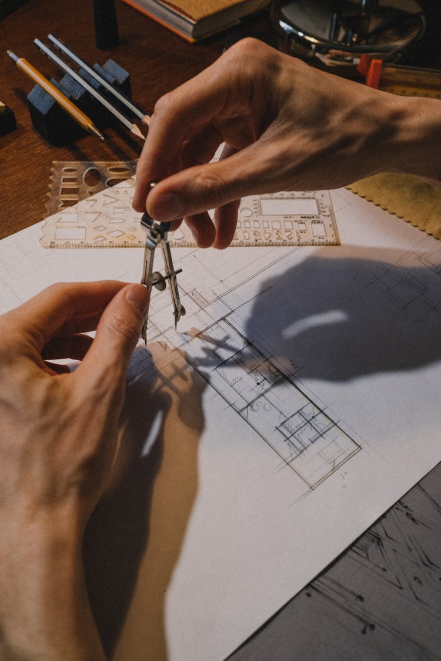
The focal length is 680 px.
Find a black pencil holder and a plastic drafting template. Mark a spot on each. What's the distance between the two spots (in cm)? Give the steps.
Black pencil holder: at (81, 99), depth ≈ 54.8 cm
Plastic drafting template: at (126, 225), depth ≈ 51.7 cm
Gap across the image ≈ 11.3 cm
Depth gap = 54.8 - 51.7 = 3.1 cm
Total distance = √(gap across the image² + depth gap²) = √(11.3² + 3.1²) = 11.7 cm
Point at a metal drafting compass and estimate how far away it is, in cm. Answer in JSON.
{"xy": [155, 276], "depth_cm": 44.8}
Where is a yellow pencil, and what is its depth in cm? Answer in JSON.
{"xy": [57, 95], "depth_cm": 53.8}
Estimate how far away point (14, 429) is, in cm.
36.9
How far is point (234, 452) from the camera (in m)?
0.42
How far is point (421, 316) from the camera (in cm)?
48.3
